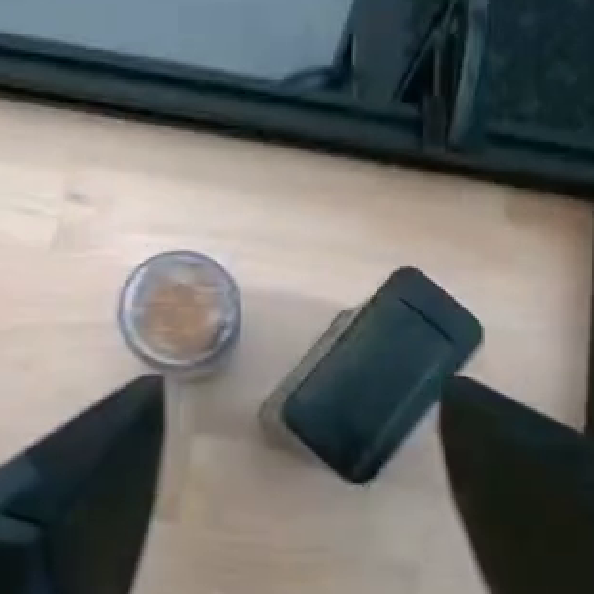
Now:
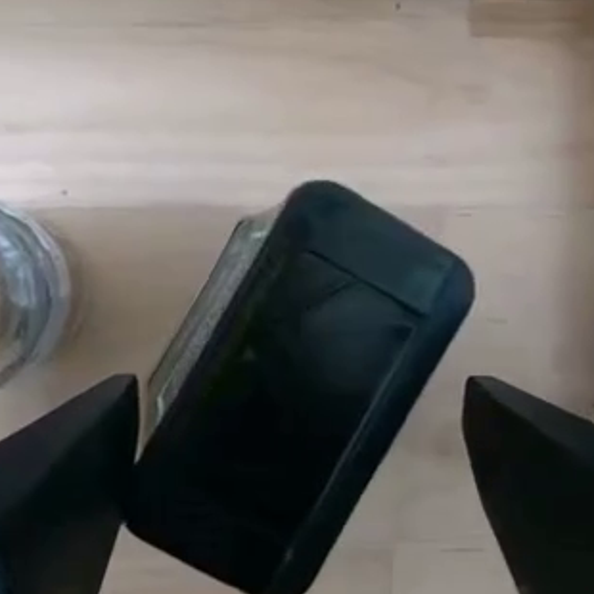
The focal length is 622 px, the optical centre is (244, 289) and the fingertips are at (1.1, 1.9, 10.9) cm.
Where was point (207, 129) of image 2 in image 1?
[329, 252]
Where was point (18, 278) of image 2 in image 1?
[228, 305]
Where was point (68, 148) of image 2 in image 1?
[243, 250]
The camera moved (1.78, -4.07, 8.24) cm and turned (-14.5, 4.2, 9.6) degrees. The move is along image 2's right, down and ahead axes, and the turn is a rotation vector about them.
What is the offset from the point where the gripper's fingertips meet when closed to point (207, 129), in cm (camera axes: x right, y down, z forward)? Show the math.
Match in image 1: (329, 252)
Lens distortion: small
With the camera's turn undone = (329, 252) rotated by (14.5, -4.2, -9.6) degrees = (265, 79)
Disparity in x = 265 - 207 = 58 px
Pixels from centre = 265 - 244 = 21 px
Depth = (focal length · move right - pixels from centre · move ahead) / disparity = (622 · 1.78 - 21 · 8.24) / 58 = (1107.16 - 173.04) / 58 = 934.12 / 58 = 16.1 cm
Right of the camera = (x - centre x) · depth / focal length = (207 - 244) · 16.1 / 622 = -1.0 cm
Down from the camera = (y - centre y) · depth / focal length = (129 - 289) · 16.1 / 622 = -4.1 cm
Offset = (right, down, depth) - fingertips = (-1.0, -4.1, 16.1) - (1.1, 1.9, 10.9) = (-2.1, -6.0, 5.2) cm
Would the fingertips close on that exact spot? no
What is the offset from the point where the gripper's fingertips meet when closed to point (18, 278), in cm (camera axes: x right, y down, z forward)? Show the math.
Match in image 1: (228, 305)
Lens distortion: small
With the camera's turn undone = (228, 305) rotated by (14.5, -4.2, -9.6) degrees = (171, 152)
Disparity in x = 171 - 18 = 153 px
Pixels from centre = 171 - 244 = -73 px
Depth = (focal length · move right - pixels from centre · move ahead) / disparity = (622 · 1.78 - (-73) · 8.24) / 153 = (1107.16 - (-601.52)) / 153 = 1708.68 / 153 = 11.2 cm
Right of the camera = (x - centre x) · depth / focal length = (18 - 244) · 11.2 / 622 = -4.1 cm
Down from the camera = (y - centre y) · depth / focal length = (278 - 289) · 11.2 / 622 = -0.2 cm
Offset = (right, down, depth) - fingertips = (-4.1, -0.2, 11.2) - (1.1, 1.9, 10.9) = (-5.2, -2.1, 0.3) cm
Would the fingertips close on that exact spot? no
